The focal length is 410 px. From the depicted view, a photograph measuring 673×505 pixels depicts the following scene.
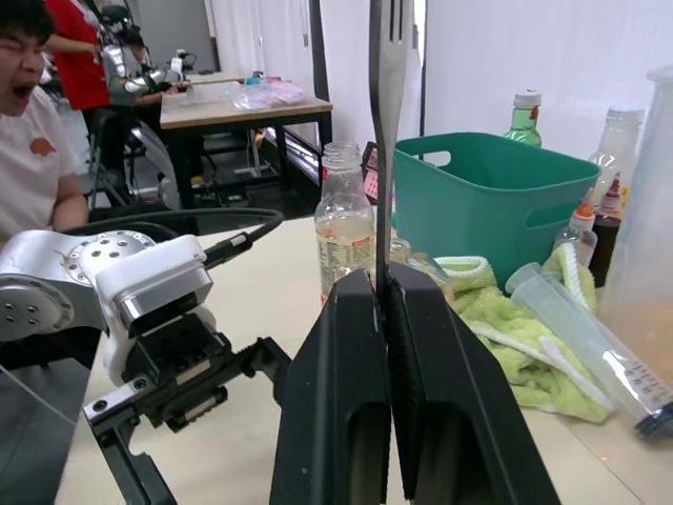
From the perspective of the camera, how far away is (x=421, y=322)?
69 millimetres

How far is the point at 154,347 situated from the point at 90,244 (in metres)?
0.11

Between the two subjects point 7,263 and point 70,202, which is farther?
point 70,202

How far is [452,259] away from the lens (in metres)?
0.47

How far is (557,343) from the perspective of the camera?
0.36 meters

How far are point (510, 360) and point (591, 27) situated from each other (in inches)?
30.66

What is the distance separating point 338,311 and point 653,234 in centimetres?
35.9

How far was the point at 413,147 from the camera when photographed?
609 millimetres

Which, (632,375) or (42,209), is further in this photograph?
(42,209)

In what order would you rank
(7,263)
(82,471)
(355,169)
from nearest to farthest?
(7,263) < (82,471) < (355,169)

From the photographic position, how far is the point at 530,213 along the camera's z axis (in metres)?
0.43

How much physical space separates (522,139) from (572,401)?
0.46 metres

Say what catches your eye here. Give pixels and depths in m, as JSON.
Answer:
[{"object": "person", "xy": [31, 115], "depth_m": 0.915}]

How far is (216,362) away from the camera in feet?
0.71

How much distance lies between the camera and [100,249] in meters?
0.26

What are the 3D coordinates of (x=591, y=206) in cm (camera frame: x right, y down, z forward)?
(26.5, -4.5, 42.8)

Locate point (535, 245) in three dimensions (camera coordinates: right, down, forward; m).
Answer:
(0.218, -0.004, 0.452)

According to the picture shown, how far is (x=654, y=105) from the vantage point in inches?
12.59
